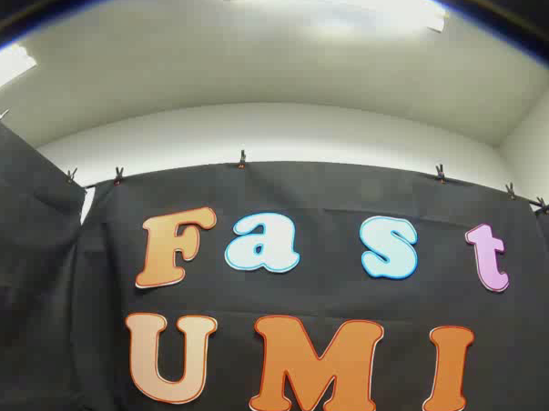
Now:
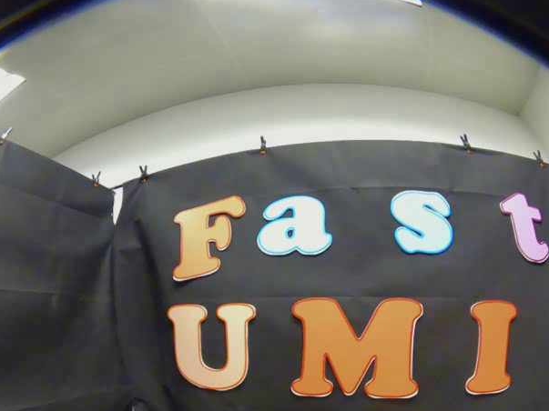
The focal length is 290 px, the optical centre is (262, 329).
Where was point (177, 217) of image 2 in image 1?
[147, 223]
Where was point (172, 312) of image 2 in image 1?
[131, 320]
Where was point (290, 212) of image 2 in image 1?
[261, 228]
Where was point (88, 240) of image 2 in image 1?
[53, 237]
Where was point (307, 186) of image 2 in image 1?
[280, 204]
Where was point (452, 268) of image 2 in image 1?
[414, 294]
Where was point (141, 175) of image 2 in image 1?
[116, 176]
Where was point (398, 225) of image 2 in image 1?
[365, 249]
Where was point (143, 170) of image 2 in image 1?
[119, 172]
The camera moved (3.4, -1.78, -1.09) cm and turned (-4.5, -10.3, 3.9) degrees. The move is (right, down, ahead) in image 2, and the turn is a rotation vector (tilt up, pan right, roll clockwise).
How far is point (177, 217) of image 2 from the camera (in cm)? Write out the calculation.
Match in image 1: (147, 223)
Lens distortion: too large to triangulate
Estimated depth ≈ 98.5 cm
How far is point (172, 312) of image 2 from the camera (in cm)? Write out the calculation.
Match in image 1: (131, 320)
Lens distortion: too large to triangulate
Estimated depth ≈ 97.5 cm
